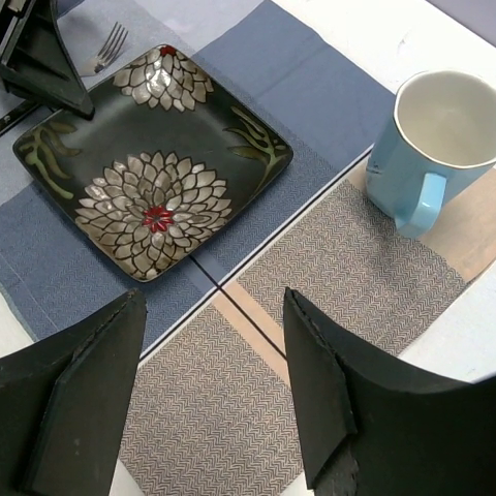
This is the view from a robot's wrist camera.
Q: Could the gripper sweep through the whole left half of the photo and hit the handle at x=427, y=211?
A: no
Q: After mirroring the image top-to-bottom, is the handle on the right or left side?
A: right
Q: Once the picture is rotated 180 degrees, which would have the smaller top-origin y pixel value, the cup or the handle?
A: the handle
Q: If we cropped this photo down to only its right half, would the cup still be in it?
A: yes
